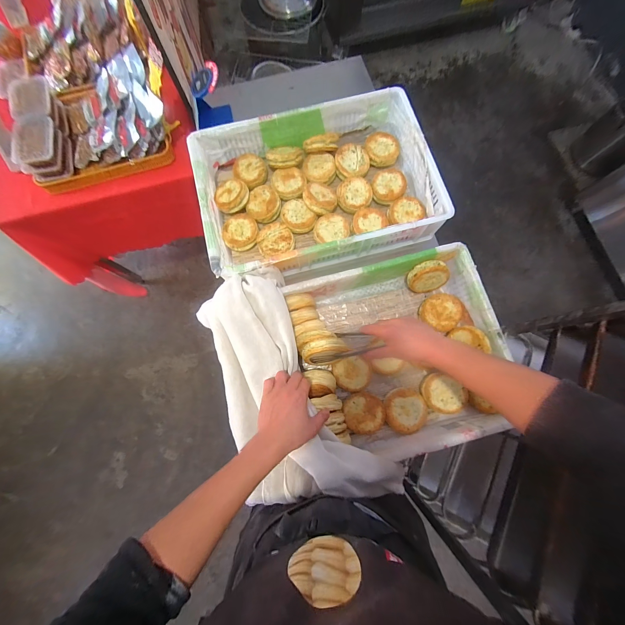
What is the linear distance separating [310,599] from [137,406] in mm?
1529

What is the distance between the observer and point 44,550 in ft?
4.231

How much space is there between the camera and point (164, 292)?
5.228ft

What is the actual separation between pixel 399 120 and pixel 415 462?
1166 mm

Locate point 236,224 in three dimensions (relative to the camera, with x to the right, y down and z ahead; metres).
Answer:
(-0.207, -0.240, 0.718)

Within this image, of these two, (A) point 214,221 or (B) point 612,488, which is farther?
(A) point 214,221

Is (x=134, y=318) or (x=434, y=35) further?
(x=434, y=35)

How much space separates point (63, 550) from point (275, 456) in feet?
5.761

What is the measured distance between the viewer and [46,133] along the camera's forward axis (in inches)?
32.28

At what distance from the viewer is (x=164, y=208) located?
109.2 centimetres

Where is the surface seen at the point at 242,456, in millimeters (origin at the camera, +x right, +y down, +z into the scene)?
(-113, 232, 423)

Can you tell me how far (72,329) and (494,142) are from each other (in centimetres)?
299.0

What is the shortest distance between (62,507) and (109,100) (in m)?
1.826

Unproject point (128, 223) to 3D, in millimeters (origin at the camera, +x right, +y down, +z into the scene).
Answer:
(-761, -367, 1087)

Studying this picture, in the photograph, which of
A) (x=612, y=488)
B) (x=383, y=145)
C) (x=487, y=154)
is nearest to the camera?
(x=612, y=488)

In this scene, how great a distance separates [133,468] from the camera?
142.5cm

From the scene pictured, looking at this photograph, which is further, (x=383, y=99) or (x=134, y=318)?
(x=134, y=318)

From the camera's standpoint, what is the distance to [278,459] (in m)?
0.433

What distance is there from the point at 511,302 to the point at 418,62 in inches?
74.47

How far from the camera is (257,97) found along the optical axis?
2.924 feet

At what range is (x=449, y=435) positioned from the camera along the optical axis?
54.5cm

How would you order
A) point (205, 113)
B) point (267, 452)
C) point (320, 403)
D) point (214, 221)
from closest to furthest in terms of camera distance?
point (267, 452), point (320, 403), point (214, 221), point (205, 113)

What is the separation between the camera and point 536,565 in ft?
1.625
